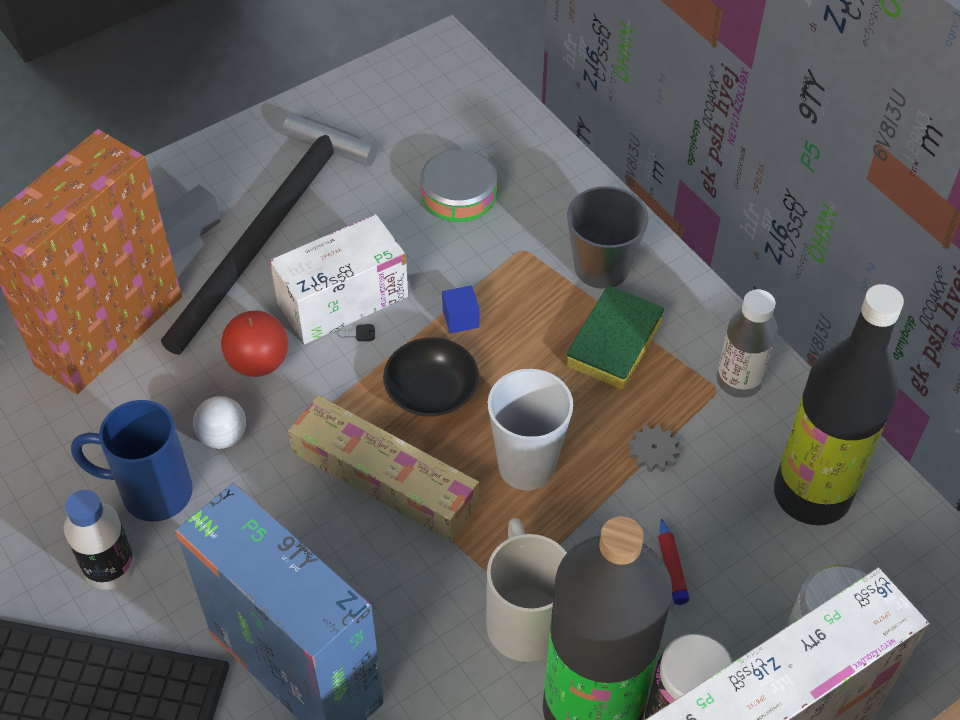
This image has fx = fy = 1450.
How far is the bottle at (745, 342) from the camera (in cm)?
139.0
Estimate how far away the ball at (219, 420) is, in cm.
139.4
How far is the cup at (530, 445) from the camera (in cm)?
145.0
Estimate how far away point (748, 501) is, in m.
1.396
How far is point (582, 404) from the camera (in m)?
1.460
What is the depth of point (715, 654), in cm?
113.9
